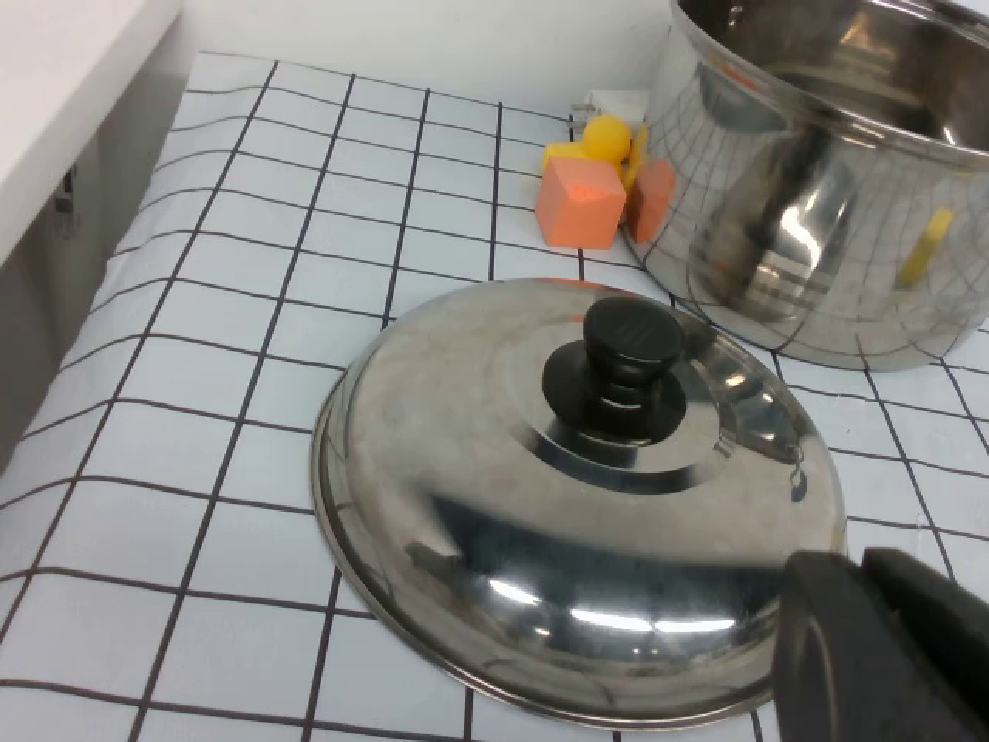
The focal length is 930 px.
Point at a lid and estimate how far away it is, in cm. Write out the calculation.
Location: (567, 487)
Opposite edges: (477, 688), (668, 309)
Size in pixels = √((668 − 477)² + (688 − 309)²) = 424 px
Physical size ≈ 15.2 cm
Depth = focal length × physical size / size in pixels = 930 × 15.2 / 424 = 33.3 cm
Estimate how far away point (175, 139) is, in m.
0.539
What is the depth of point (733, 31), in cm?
54.1
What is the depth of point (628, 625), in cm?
29.0
